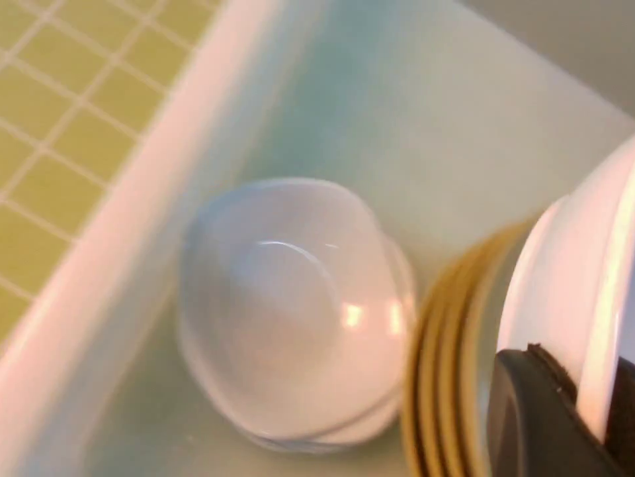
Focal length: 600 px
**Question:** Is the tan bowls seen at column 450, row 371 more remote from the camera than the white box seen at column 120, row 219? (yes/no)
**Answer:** Yes.

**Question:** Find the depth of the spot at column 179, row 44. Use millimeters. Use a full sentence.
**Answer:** The estimated depth of the spot at column 179, row 44 from the camera is 405 mm.

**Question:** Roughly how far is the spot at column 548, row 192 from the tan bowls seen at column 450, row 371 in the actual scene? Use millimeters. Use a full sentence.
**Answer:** In the real scene, the spot at column 548, row 192 and the tan bowls seen at column 450, row 371 are separated by 245 mm, point to point.

